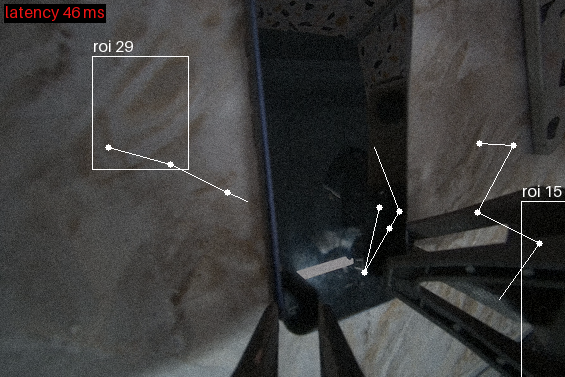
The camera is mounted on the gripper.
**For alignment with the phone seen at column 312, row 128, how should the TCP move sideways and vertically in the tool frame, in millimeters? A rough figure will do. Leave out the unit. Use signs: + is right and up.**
(+7, +69)

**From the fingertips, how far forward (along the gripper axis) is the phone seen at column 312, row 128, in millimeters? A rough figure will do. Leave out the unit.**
40

